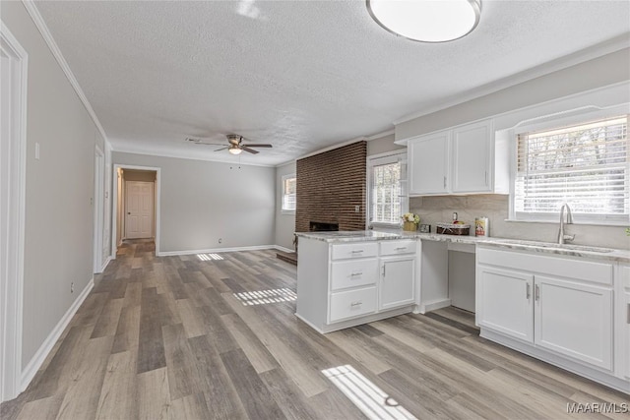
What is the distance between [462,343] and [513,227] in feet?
4.26

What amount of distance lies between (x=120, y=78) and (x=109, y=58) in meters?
0.41

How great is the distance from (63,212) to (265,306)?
2.24 metres

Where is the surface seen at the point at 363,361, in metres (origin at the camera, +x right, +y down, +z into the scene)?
(0.38, 1.19, 2.31)

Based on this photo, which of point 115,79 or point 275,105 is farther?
point 275,105

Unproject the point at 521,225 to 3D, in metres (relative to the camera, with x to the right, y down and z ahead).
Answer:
(2.07, 0.16, 2.95)

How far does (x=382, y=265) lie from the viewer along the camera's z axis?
3125 millimetres

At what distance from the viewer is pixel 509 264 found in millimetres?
2529

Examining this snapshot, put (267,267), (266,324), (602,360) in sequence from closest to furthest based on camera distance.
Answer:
1. (602,360)
2. (266,324)
3. (267,267)

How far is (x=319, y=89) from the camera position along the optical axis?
10.2ft

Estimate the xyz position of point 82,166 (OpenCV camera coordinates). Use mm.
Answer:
(-2762, -514, 3484)

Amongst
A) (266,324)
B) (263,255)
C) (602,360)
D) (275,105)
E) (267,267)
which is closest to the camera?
(602,360)

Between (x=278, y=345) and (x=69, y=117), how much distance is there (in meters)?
3.02

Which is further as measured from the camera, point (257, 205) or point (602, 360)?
point (257, 205)

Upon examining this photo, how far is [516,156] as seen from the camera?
300 centimetres

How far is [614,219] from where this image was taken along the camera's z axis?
2369 millimetres

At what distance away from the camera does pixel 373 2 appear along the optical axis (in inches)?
60.4

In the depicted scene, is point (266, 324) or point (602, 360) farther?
point (266, 324)

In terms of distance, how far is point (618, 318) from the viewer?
1.94 meters

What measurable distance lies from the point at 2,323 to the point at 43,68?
1811mm

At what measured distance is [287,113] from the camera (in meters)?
3.95

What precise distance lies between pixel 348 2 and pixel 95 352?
318 cm

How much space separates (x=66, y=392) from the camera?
6.07 feet
